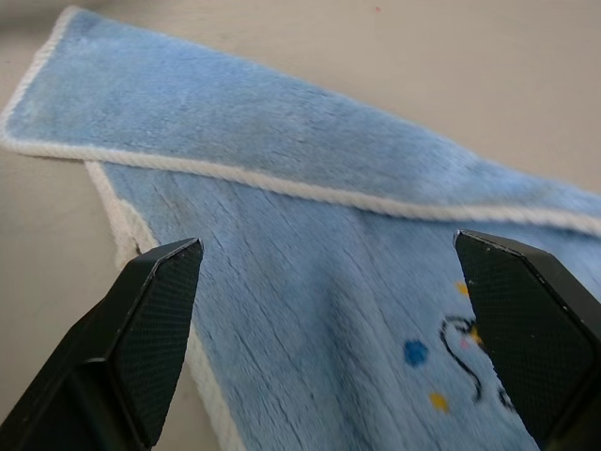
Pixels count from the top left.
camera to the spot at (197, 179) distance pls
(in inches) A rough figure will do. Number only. 8
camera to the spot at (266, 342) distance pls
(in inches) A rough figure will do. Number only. 6
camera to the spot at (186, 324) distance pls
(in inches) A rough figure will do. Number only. 4
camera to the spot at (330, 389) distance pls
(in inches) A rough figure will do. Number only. 5
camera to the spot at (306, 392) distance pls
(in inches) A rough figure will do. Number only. 5
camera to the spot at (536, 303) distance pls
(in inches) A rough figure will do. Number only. 3
